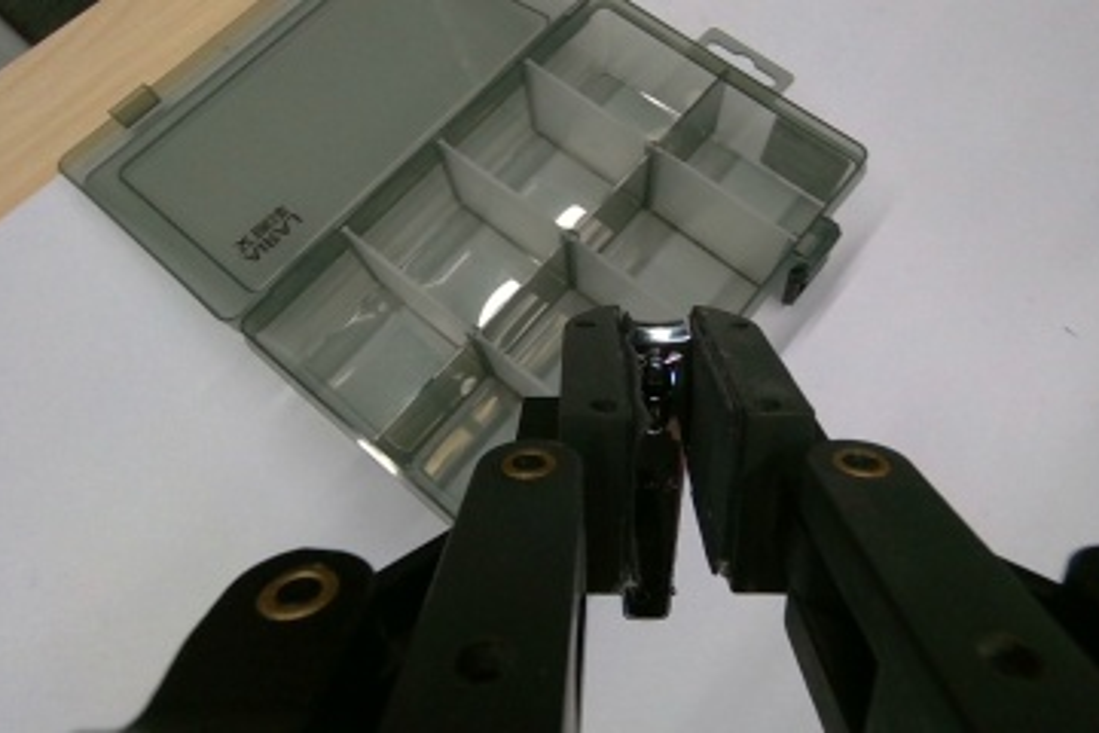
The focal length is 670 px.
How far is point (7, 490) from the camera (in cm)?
23.8
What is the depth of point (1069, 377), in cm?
26.0
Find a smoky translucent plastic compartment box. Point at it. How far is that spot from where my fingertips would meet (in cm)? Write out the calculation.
Where the fingertips would meet: at (672, 378), depth ≈ 11.2 cm
Smoky translucent plastic compartment box: at (489, 206), depth ≈ 25.9 cm
Ahead = object depth − fingertip depth = 25.9 − 11.2 = 14.7 cm
Right of the fingertips ≈ -5.8 cm
Down from the fingertips ≈ -6.5 cm
Straight-line distance = √(ahead² + right² + down²) = √(14.7² + (-5.8)² + (-6.5)²) = 17.1 cm
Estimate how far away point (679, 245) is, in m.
0.276
